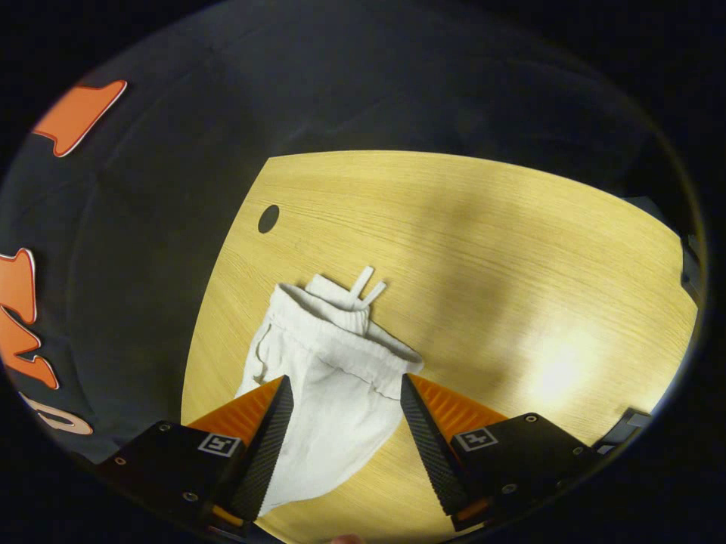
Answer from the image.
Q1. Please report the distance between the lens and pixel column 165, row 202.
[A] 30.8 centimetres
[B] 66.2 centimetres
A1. A

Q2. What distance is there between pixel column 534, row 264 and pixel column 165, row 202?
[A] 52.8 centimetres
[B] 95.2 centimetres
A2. A

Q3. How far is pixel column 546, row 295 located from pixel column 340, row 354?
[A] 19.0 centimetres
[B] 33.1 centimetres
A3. A

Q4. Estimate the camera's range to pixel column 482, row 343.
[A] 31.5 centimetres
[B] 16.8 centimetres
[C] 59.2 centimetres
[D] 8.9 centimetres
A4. B

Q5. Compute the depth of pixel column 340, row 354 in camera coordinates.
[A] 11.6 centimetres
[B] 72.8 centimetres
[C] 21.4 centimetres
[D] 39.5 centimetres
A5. C

